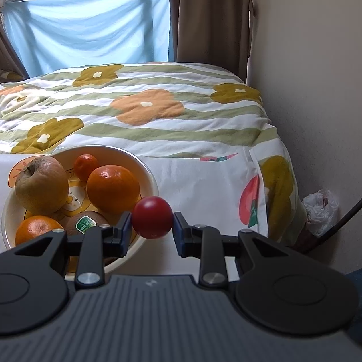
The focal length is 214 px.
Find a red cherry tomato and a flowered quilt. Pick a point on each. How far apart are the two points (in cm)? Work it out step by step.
Red cherry tomato: pixel (152, 217), depth ~ 13.1 cm
Flowered quilt: pixel (134, 111), depth ~ 79.2 cm
Offset in the image plane ~ 24.9 cm
Depth offset = 79.2 - 13.1 = 66.1 cm
Distance = sqrt(offset in the image plane**2 + depth offset**2) = sqrt(24.9**2 + 66.1**2) = 70.6 cm
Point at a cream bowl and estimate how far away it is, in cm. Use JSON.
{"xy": [148, 173], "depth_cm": 26.2}
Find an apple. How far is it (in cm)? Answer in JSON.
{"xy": [42, 185], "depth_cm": 21.9}
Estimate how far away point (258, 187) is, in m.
0.241
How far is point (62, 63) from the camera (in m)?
1.448
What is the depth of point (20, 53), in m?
1.358
